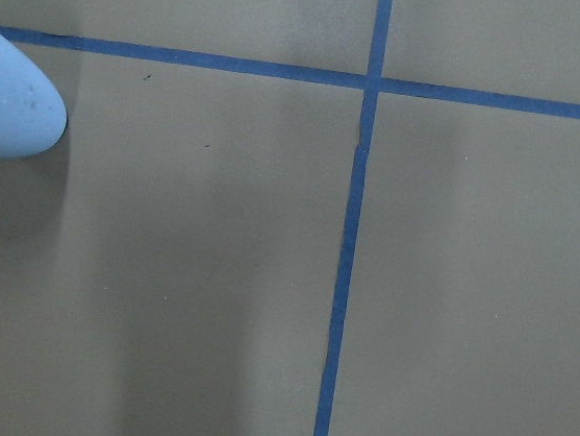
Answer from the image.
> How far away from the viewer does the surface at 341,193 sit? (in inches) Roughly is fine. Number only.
14
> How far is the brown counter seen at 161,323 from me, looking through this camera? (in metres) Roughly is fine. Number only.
0.34
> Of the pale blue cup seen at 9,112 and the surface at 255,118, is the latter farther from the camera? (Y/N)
Y
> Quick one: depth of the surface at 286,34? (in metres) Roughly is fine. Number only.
0.34
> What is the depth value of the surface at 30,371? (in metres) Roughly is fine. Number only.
0.34
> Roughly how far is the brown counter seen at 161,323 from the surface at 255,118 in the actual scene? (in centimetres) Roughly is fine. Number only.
16
